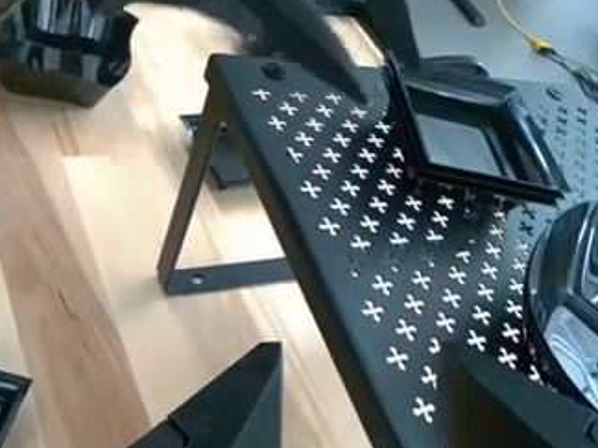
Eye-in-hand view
Is the square plate located at 460,133 more than 18 inches from where the picture was taken?
No

how far away is point 416,386 from the camera in this shot
[inches] A rough figure will do.
Around 6 inches

State how much farther from the camera point 19,24 is than point 368,235. [inches] A rough figure will do.
Around 7 inches

Please tell me the depth of point 163,400 as seen from the camera. [inches] A rough figure will do.
Around 11 inches

Point 462,332 is how far from the camera (inches)? A rough figure will do.
Around 7 inches

Distance of the square plate located at 460,133 relative to point 462,332 (inches)? A rough figure will do.
Around 4 inches

How far does point 368,235 sit from point 19,24 (inches)? A rough figure will do.
Around 11 inches

